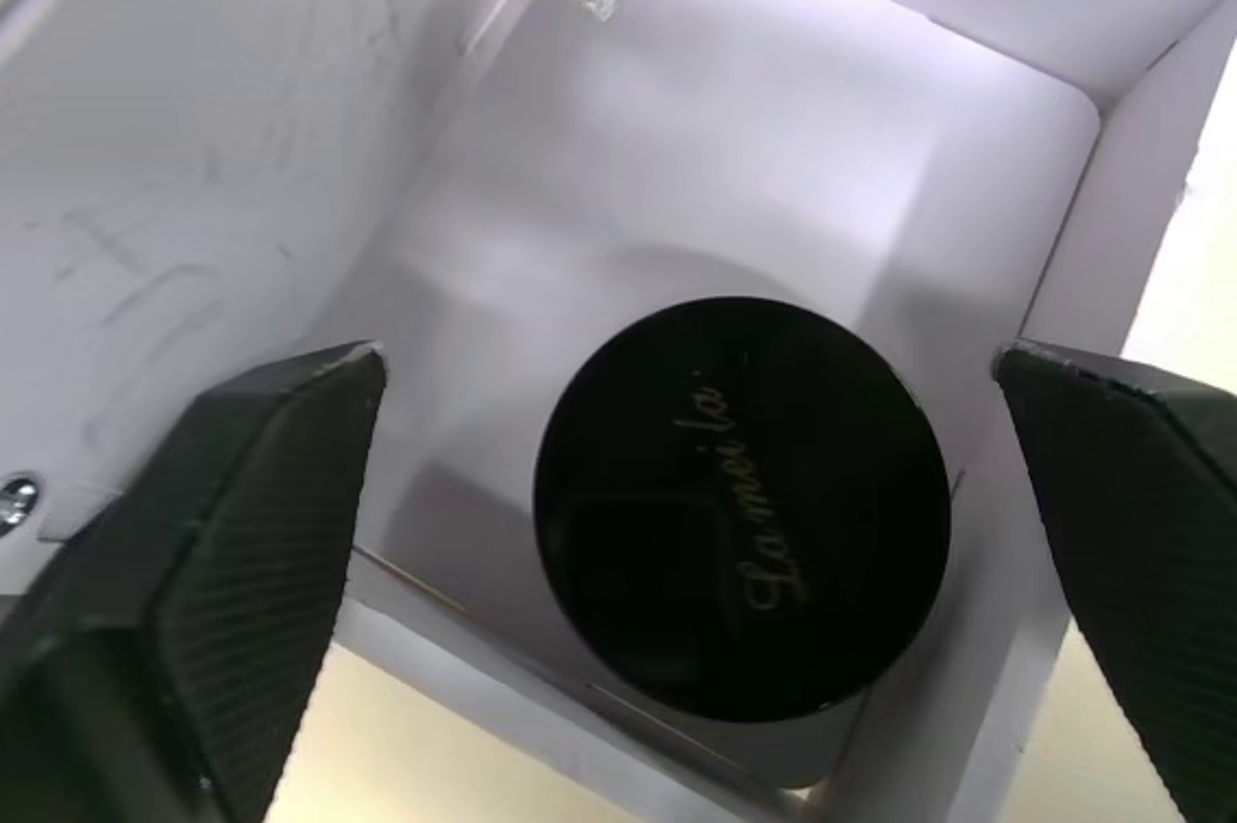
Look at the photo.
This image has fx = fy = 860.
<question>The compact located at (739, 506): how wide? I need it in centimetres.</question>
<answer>4.2 cm</answer>
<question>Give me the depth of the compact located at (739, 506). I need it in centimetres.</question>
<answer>8.5 cm</answer>
